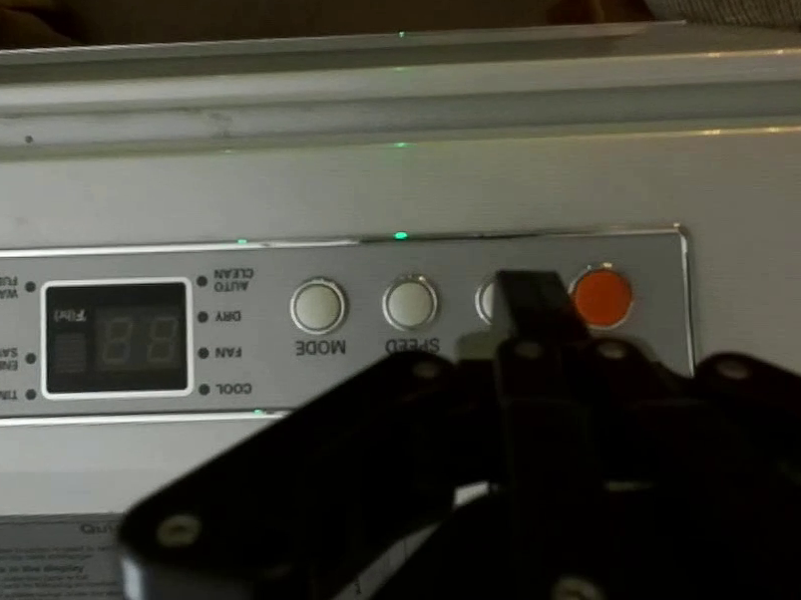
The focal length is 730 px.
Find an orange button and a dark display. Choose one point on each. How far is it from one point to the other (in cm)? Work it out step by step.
Orange button: at (600, 292), depth ≈ 19.9 cm
Dark display: at (113, 324), depth ≈ 20.5 cm
Difference in the image plane ≈ 13.5 cm
Depth difference = 20.5 - 19.9 = 0.6 cm
Distance = √(difference in the image plane² + depth difference²) = √(13.5² + 0.6²) = 13.5 cm
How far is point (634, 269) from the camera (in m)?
0.200
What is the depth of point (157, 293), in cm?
20.5
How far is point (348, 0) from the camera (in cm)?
99.1
